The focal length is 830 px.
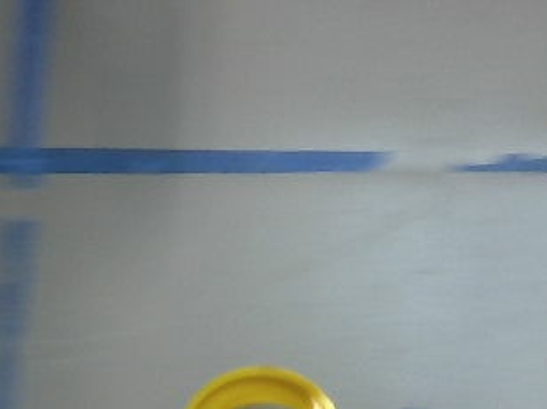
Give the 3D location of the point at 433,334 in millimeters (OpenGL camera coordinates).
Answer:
(87, -71, -458)

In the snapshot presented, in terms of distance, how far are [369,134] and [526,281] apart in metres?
0.146

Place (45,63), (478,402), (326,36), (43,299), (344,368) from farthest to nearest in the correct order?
(478,402) → (344,368) → (326,36) → (43,299) → (45,63)

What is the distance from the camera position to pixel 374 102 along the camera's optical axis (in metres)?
0.414

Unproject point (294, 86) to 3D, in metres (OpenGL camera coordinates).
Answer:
(0.009, 0.056, -0.395)

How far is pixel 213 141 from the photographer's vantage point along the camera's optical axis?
1.260ft

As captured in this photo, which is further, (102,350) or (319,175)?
(319,175)

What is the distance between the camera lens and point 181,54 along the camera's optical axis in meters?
0.371

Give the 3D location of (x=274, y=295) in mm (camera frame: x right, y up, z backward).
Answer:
(0, -45, -409)

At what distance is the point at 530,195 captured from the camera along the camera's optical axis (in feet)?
1.564

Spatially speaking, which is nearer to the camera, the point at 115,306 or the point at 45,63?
the point at 45,63

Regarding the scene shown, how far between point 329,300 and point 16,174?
0.171 meters

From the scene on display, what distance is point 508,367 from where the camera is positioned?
1.621 feet

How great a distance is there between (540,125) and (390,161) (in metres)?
0.102

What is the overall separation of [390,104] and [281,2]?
7.7 cm

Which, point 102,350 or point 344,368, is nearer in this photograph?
point 102,350

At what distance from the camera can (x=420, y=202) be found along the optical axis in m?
0.438

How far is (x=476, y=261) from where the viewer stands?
1.521 ft

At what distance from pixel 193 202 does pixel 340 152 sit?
0.258 ft

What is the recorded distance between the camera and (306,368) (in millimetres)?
423

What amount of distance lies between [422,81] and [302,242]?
0.101 meters

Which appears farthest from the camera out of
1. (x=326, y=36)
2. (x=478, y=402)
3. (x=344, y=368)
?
(x=478, y=402)

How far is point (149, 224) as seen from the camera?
378 mm
